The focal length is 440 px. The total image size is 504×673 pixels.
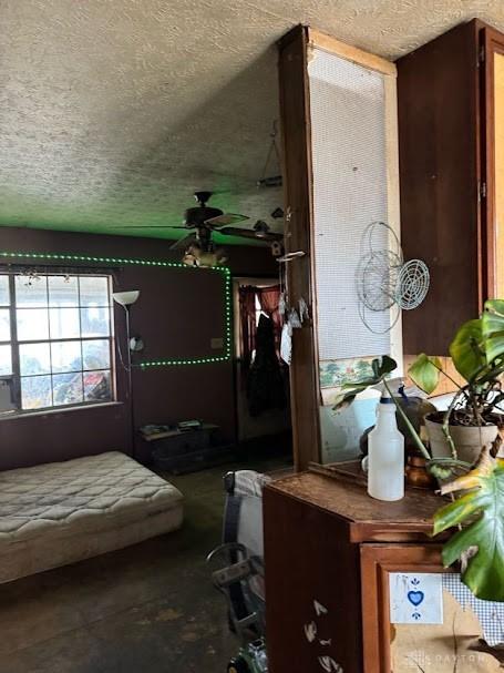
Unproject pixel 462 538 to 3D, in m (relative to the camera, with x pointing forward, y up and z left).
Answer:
(0.79, -0.36, -0.38)

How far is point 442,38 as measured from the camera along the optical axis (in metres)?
1.44

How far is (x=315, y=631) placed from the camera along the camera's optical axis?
994 mm

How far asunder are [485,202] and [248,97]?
3.31 ft

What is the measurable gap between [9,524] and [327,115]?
9.90ft

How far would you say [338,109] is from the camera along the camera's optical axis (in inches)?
57.9

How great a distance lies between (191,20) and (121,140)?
1.01 m

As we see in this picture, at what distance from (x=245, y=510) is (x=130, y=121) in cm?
183

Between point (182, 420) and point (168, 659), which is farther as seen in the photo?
point (182, 420)

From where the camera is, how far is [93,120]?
1.95m

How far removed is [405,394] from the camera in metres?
1.36

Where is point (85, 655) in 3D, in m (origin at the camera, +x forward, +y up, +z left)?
(2.09, -1.52, 0.79)

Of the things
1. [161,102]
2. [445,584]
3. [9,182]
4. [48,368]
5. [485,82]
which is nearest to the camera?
[445,584]

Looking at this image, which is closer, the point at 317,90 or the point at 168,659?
the point at 317,90

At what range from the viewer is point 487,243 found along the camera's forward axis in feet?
4.54

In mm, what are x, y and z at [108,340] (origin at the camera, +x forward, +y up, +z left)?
(4703, -47, 1538)

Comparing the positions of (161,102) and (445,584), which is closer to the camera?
(445,584)

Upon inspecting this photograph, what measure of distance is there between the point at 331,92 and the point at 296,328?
0.79m

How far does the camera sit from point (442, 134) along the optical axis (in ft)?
4.83

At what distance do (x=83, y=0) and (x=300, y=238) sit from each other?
883 mm

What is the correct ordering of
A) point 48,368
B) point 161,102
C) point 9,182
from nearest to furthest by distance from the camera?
point 161,102, point 9,182, point 48,368

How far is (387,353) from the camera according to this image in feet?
5.25

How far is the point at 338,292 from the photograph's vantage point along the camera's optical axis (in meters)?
1.46
